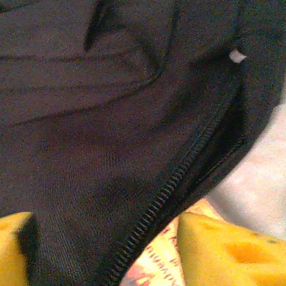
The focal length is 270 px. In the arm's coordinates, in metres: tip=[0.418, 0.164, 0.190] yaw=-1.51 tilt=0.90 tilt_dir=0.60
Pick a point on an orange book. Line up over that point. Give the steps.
Orange book: at (173, 266)
Where the gripper would land: (215, 211)
Error right in the picture: about -0.034 m
Error up in the picture: about -0.044 m
Picture right, in the arm's axes = (cos(yaw), sin(yaw)) = (cos(-1.51), sin(-1.51)) = (0.061, -0.998)
Picture up, in the arm's axes = (-sin(yaw), cos(yaw)) = (0.998, 0.061)
Move = error right * picture right + error up * picture up = -0.034 * (0.061, -0.998) + (-0.044) * (0.998, 0.061) = (-0.046, 0.031) m
New position = tip + move = (0.418, 0.164) + (-0.046, 0.031) = (0.372, 0.195) m
Distance to move = sqrt((-0.046)^2 + 0.031^2) = 0.055 m
Lined up to begin with (within 0.02 m)? 0.055 >= 0.02, so no
